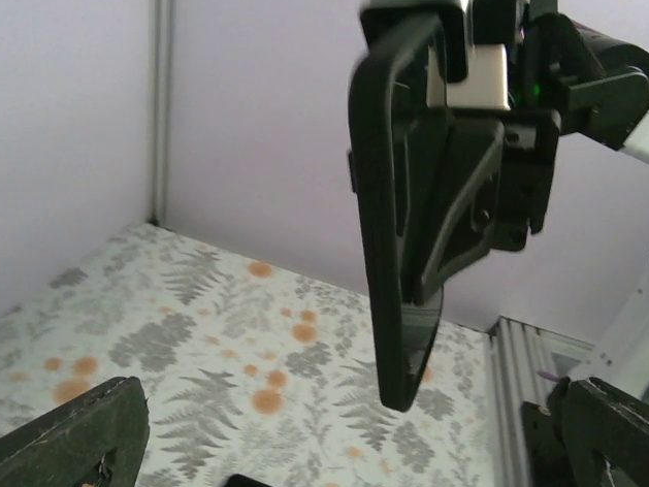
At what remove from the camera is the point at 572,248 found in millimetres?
771

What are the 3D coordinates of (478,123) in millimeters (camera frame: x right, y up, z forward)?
(69, 53, 195)

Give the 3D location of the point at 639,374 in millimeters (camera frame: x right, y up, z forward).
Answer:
(335, -139, 455)

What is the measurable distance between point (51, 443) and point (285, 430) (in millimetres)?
549

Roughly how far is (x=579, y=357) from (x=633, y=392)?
0.377m

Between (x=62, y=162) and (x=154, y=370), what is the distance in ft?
1.064

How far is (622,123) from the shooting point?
271 mm

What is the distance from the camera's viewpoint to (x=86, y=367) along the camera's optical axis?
595mm

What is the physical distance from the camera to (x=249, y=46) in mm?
741

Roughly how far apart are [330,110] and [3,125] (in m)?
0.455

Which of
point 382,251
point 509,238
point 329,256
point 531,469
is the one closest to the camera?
point 382,251

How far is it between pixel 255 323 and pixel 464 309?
0.422 meters

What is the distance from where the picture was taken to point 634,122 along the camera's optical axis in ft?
0.902

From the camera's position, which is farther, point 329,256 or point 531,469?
point 329,256

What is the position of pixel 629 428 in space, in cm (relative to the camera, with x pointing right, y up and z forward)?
(5.0, -3.0, 6.9)

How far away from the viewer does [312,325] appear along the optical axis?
2.455 ft

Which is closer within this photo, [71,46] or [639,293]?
[639,293]

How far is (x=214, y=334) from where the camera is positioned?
0.688 metres

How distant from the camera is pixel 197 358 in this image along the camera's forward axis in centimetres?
64.5

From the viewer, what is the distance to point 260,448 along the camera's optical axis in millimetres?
548

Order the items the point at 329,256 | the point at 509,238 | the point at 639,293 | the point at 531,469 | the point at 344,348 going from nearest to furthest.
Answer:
the point at 509,238, the point at 639,293, the point at 531,469, the point at 344,348, the point at 329,256

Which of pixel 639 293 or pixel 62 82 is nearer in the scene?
pixel 639 293

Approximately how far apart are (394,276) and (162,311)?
0.631 meters
